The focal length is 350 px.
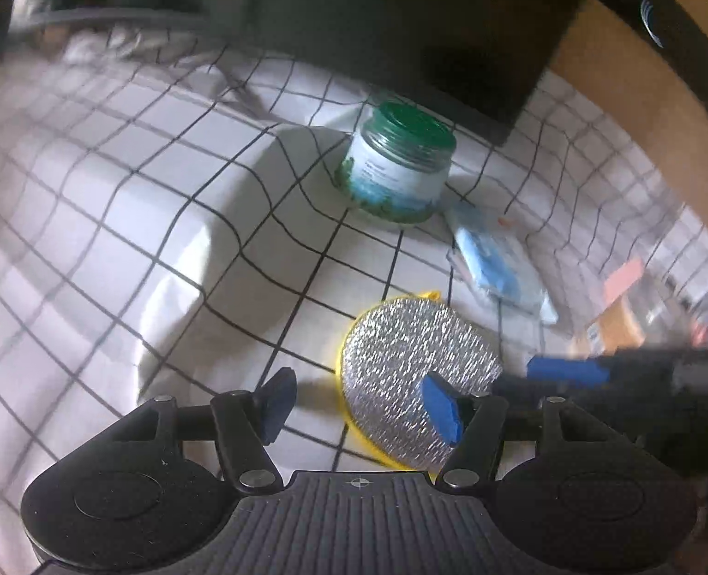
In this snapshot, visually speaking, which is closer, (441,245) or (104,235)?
(104,235)

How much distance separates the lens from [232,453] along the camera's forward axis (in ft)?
0.221

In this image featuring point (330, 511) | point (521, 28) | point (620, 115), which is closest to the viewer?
point (330, 511)

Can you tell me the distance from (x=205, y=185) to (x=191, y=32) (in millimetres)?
215

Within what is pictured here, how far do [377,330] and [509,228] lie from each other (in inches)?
8.40

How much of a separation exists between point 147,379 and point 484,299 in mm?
238

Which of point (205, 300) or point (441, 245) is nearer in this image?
point (205, 300)

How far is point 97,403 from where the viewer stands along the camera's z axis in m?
0.121

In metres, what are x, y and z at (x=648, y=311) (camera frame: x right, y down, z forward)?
(0.218, 0.016, 0.185)

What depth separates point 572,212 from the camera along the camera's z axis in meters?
0.352

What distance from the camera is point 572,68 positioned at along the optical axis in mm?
279

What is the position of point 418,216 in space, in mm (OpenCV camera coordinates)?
(48, -53, 253)

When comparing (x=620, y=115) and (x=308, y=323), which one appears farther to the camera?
(x=620, y=115)

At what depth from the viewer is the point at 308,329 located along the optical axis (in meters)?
0.191

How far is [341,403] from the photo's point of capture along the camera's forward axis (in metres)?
0.169

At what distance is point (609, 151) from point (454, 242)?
0.808ft

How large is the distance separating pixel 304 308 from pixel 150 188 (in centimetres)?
11.7

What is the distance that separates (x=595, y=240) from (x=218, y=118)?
440mm

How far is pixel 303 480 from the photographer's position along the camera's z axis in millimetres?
60

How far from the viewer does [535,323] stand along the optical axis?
10.47 inches

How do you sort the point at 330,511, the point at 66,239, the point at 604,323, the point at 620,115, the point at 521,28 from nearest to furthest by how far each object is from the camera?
the point at 330,511 < the point at 66,239 < the point at 521,28 < the point at 604,323 < the point at 620,115

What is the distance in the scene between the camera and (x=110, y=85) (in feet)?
0.651

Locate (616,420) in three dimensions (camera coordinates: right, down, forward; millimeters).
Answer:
(103, 52, 99)
